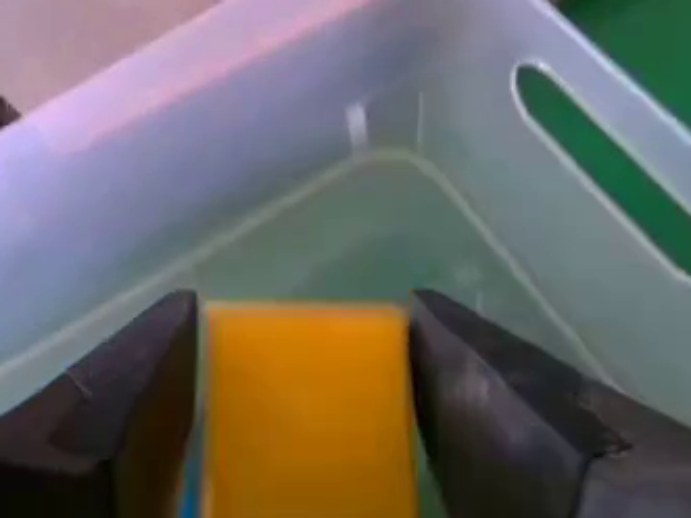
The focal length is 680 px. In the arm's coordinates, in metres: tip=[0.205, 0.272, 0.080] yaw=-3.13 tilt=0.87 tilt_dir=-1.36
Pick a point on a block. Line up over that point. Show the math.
Block: pixel (301, 404)
Spot straight below the gripper: (309, 324)
Offset right in the image ≈ 0.000 m
Offset up in the image ≈ -0.016 m
Image right, in the arm's axes = (cos(yaw), sin(yaw)) = (cos(-3.13), sin(-3.13)) = (-1.000, -0.012)
Image up, in the arm's axes = (-sin(yaw), cos(yaw)) = (0.012, -1.000)
Move = offset right × image right + offset up × image up = 0.000 × (-1.000, -0.012) + (-0.016) × (0.012, -1.000) = (0.000, 0.016) m
Target = tip + move = (0.205, 0.272) + (0.000, 0.016) = (0.205, 0.288) m
Length of the move = √(0.000² + 0.016²) = 0.016 m
Already lined up (within 0.02 m)? 0.016 < 0.02, so yes
